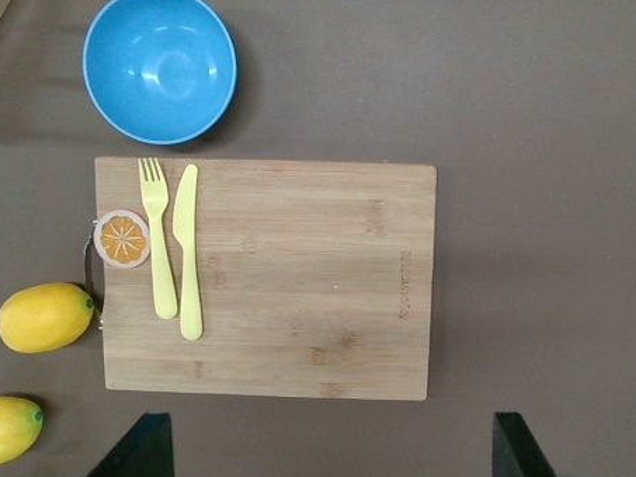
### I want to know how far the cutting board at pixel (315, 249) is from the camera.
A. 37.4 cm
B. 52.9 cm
B

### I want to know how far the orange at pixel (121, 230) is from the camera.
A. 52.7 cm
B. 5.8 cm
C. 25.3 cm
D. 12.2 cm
A

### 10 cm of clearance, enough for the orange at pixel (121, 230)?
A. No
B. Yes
B

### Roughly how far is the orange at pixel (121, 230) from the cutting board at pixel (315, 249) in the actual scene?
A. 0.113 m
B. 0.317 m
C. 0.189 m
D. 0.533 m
C

